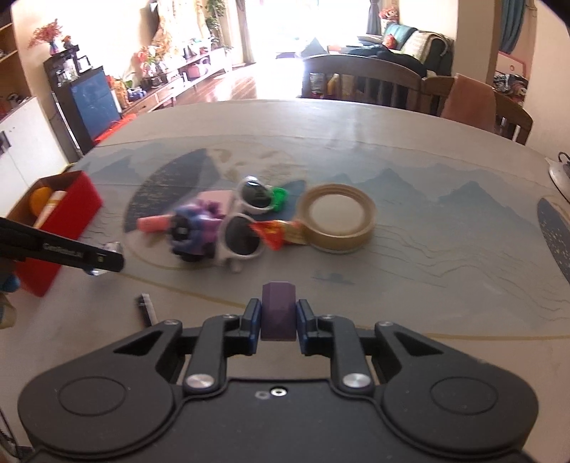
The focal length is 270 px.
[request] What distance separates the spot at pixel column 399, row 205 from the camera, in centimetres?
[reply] Its depth is about 28.0 cm.
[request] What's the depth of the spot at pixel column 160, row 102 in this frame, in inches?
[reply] It's roughly 98.4 in from the lens.
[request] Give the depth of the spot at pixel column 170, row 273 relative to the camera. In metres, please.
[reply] 0.246 m or so.
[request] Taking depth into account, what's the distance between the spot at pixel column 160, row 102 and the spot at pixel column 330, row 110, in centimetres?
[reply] I get 284.3 cm.
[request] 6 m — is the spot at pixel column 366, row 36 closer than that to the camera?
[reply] Yes
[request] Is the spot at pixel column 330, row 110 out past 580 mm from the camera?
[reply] No
